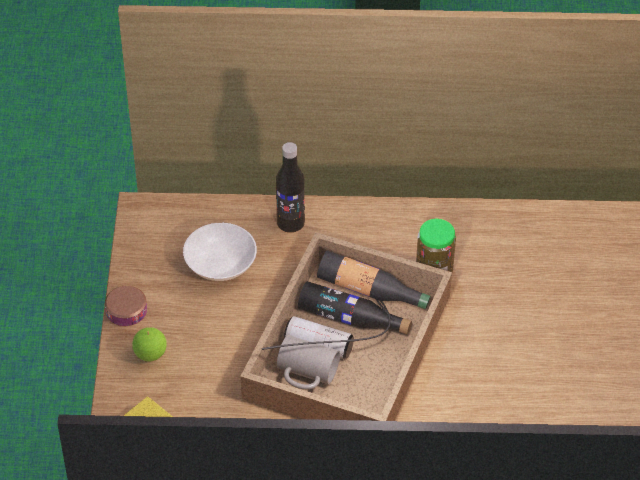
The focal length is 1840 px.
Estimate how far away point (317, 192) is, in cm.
445.2
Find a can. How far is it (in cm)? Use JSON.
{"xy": [319, 335], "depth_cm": 368.8}
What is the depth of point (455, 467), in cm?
334.3
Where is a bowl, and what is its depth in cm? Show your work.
Location: (219, 251)
Endpoints: (183, 252), (255, 252)
Apparent size = 255 - 183 = 72 px
Actual size ≈ 15.0 cm
Distance from the camera = focal length × actual size / apparent size = 1840 × 15.0 / 72 = 383.3 cm
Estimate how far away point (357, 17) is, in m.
4.02
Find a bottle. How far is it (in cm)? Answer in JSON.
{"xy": [348, 308], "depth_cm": 372.8}
